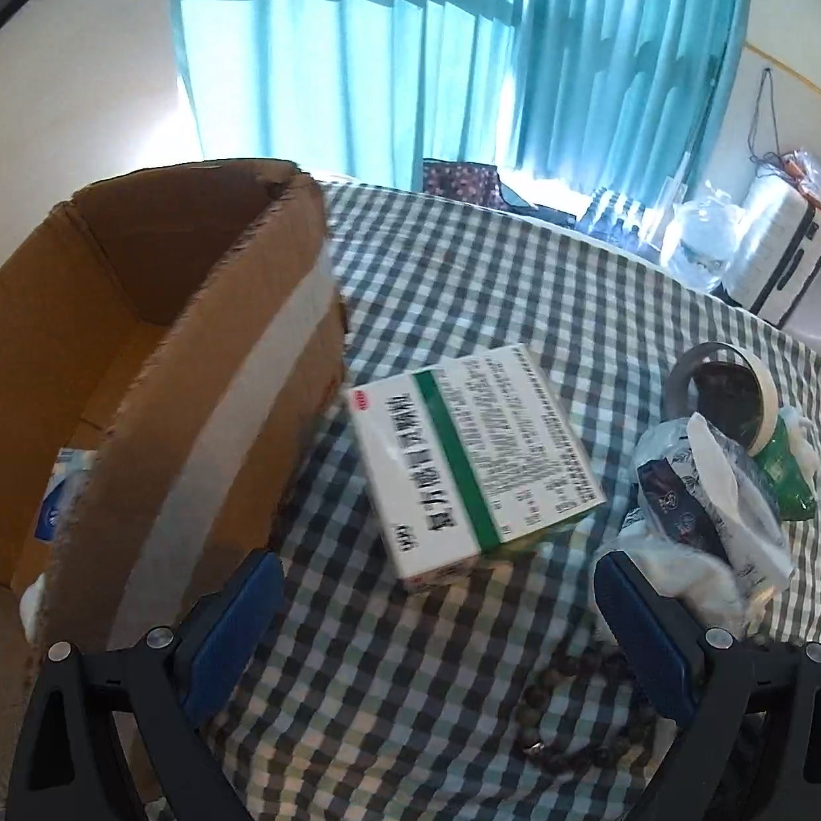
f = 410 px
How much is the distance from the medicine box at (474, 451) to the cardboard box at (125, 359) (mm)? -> About 295 mm apart.
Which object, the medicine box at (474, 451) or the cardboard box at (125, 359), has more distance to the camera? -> The cardboard box is further away.
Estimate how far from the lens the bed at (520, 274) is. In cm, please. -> The camera is 30.5 cm from the bed at (520, 274).
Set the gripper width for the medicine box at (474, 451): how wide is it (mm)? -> 75 mm wide.
